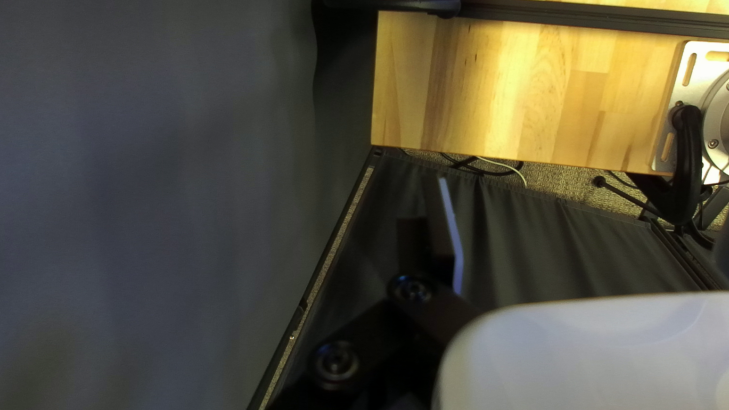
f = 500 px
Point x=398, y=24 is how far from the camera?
48.2cm
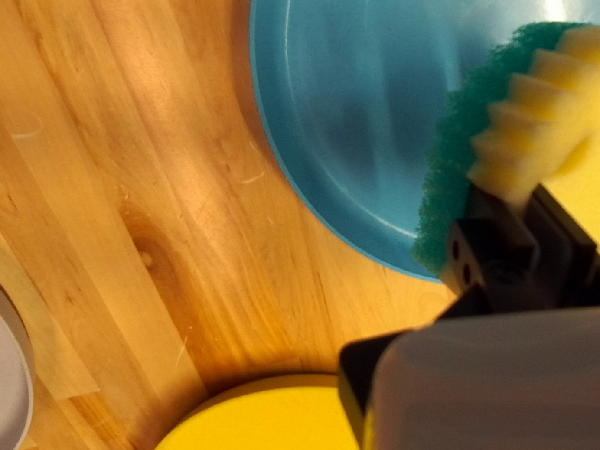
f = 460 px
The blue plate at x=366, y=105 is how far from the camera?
23.6cm
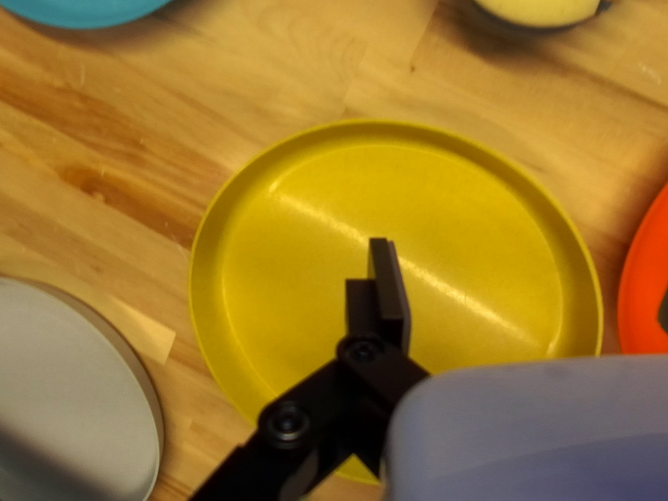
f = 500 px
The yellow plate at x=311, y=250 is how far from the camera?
31.9cm
